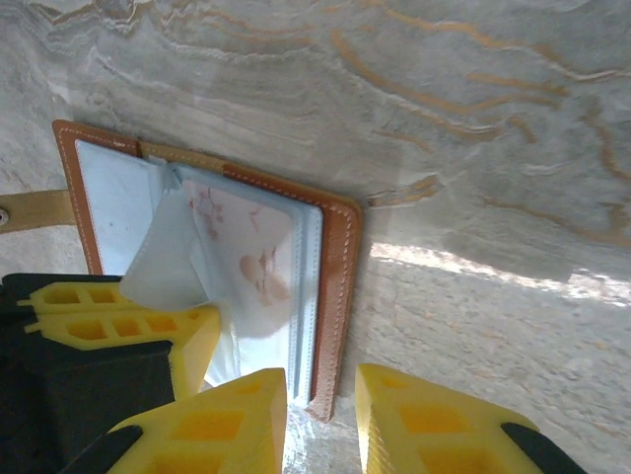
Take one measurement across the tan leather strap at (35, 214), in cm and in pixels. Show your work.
Actual size: about 1.8 cm
Endpoints: (33, 193), (37, 227)
Apparent size = sqrt((37 - 33)^2 + (227 - 193)^2) = 34 px
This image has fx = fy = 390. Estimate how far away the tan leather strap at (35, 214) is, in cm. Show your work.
Depth = focal length * actual size / apparent size = 390 * 1.8 / 34 = 20.6 cm
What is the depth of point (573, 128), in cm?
8.8
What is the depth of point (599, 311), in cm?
10.1
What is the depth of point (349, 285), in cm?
13.5
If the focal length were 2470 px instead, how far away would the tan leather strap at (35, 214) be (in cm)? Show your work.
Depth = focal length * actual size / apparent size = 2470 * 1.8 / 34 = 130.8 cm
